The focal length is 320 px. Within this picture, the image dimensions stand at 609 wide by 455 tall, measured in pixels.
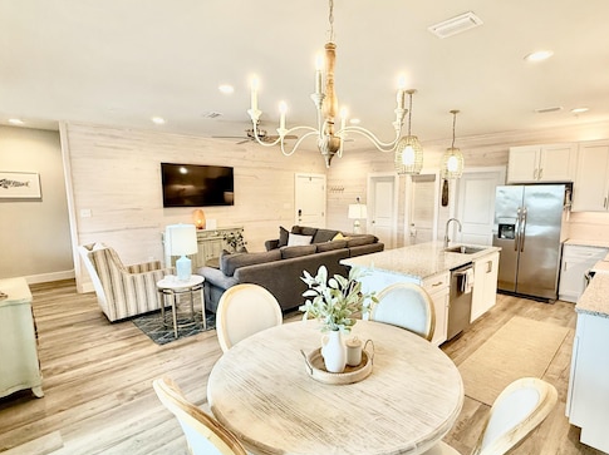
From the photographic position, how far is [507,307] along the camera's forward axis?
4.19 m

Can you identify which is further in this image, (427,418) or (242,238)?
(242,238)

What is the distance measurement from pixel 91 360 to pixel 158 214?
130 inches

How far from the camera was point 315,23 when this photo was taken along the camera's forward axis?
6.74ft

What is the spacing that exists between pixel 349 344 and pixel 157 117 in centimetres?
457

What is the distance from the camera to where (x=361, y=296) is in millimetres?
1446

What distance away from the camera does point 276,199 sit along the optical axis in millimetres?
7547

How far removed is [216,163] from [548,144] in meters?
5.79

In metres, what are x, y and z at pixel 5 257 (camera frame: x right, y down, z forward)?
(-4.71, 0.50, 5.57)

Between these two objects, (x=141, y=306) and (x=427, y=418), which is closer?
(x=427, y=418)

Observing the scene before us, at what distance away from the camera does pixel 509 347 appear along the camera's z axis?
10.1 feet

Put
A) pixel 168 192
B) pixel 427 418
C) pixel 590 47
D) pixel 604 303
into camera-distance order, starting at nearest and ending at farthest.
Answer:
pixel 427 418
pixel 604 303
pixel 590 47
pixel 168 192

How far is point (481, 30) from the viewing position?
202 cm

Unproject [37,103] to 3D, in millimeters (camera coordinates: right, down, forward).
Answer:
(-3096, -1440, 4136)

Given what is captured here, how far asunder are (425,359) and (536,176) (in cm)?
452

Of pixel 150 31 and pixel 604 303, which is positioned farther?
pixel 150 31

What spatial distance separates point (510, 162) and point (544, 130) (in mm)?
749

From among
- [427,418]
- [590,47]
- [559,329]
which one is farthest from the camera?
[559,329]

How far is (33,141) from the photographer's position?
573 cm

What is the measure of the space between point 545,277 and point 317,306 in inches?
178

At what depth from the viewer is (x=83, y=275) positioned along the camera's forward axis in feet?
17.5

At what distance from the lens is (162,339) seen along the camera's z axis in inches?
139

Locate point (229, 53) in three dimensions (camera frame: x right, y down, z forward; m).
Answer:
(-0.55, -1.31, 2.54)
